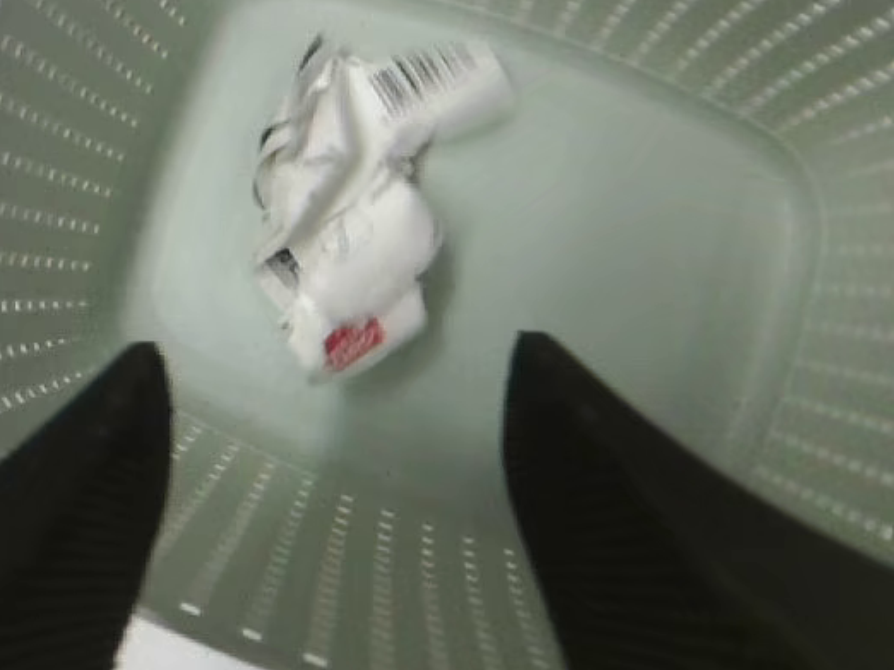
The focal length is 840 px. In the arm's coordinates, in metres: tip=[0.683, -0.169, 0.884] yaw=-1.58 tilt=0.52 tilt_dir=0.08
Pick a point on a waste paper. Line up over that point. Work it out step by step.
Waste paper: at (355, 201)
Where the gripper would land: (354, 366)
Gap right in the image ~ 0.001 m
Gap up in the image ~ 0.041 m
Image right, in the arm's axes = (cos(yaw), sin(yaw)) = (cos(-1.58), sin(-1.58)) = (-0.009, -1.000)
Image up, in the arm's axes = (-sin(yaw), cos(yaw)) = (1.000, -0.009)
Move = gap right * image right + gap up * image up = 0.001 * (-0.009, -1.000) + 0.041 * (1.000, -0.009) = (0.041, -0.001) m
New position = tip + move = (0.683, -0.169) + (0.041, -0.001) = (0.724, -0.170) m
Distance to move = sqrt(0.041**2 + (-0.001)**2) = 0.041 m
Lined up to begin with (within 0.02 m)? 0.041 >= 0.02, so no
